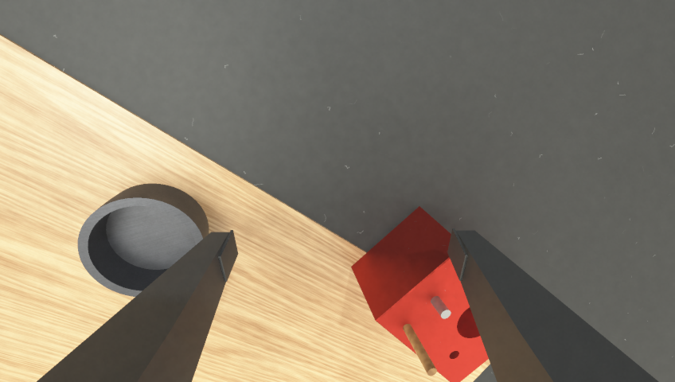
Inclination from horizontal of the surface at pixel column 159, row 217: 0 degrees
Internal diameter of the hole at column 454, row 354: 6 millimetres
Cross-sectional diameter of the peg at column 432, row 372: 4 millimetres
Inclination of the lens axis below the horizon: 66 degrees
